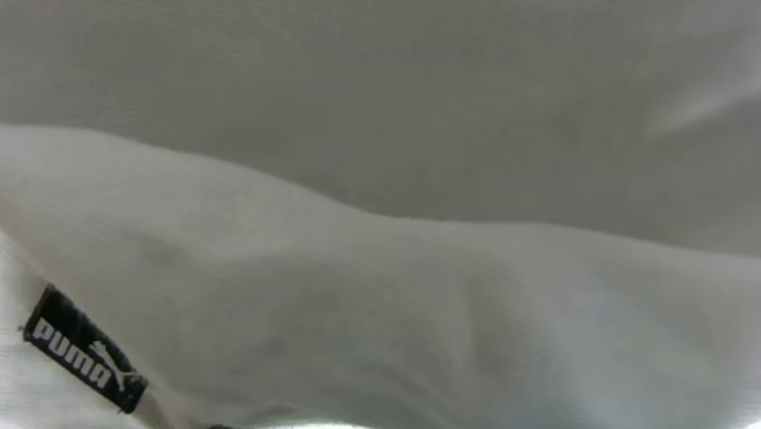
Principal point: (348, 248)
Question: Could you estimate the x, y, z coordinates of the small black label relative to the camera? I'd like them in mm, and the axes are x right, y down, z forward.
Answer: (-55, 17, 101)

